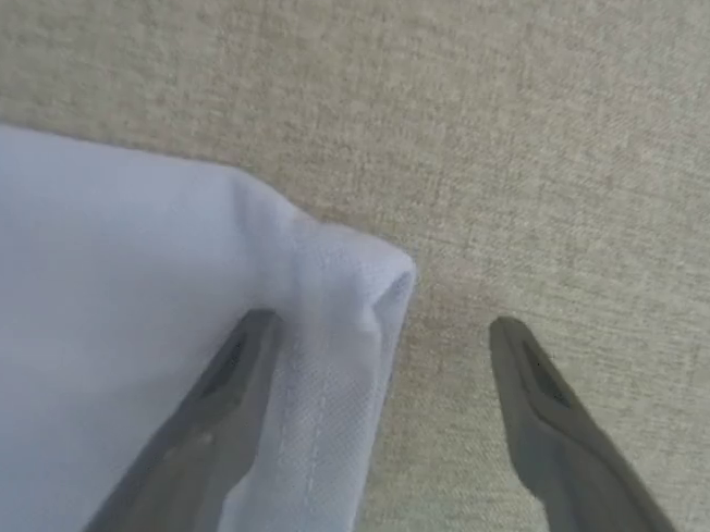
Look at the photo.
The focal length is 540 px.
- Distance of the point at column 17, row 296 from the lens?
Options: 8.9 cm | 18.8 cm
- 8.9 cm
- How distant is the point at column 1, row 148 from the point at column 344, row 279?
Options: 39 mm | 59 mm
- 59 mm
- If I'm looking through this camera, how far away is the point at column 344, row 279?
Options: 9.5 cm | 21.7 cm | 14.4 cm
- 9.5 cm
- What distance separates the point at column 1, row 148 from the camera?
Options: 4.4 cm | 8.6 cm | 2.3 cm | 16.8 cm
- 8.6 cm
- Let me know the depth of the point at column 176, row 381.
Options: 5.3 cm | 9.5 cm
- 9.5 cm
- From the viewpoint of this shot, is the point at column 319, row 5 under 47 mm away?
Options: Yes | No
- No
